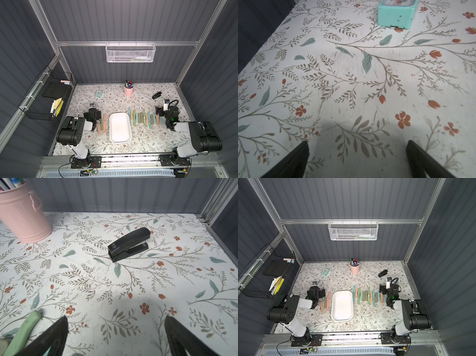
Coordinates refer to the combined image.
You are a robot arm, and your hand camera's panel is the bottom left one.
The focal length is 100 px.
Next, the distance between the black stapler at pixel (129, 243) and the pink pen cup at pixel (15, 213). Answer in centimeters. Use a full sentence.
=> The real-world distance between the black stapler at pixel (129, 243) and the pink pen cup at pixel (15, 213) is approximately 26.9 cm.
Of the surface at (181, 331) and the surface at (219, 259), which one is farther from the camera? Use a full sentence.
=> Looking at the surface at (219, 259) and the surface at (181, 331), the one further back is the surface at (219, 259).
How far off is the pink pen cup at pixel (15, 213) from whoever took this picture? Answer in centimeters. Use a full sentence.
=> The distance from the camera to the pink pen cup at pixel (15, 213) is 22.6 cm.
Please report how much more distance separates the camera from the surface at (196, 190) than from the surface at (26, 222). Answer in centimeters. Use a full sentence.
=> The depth of the surface at (196, 190) exceeds that of the surface at (26, 222) by 9.3 cm.
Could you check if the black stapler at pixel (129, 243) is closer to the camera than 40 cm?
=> Yes
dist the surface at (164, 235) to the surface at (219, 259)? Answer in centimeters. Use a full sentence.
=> Measured point to point, the surface at (164, 235) and the surface at (219, 259) are 14.0 cm apart.
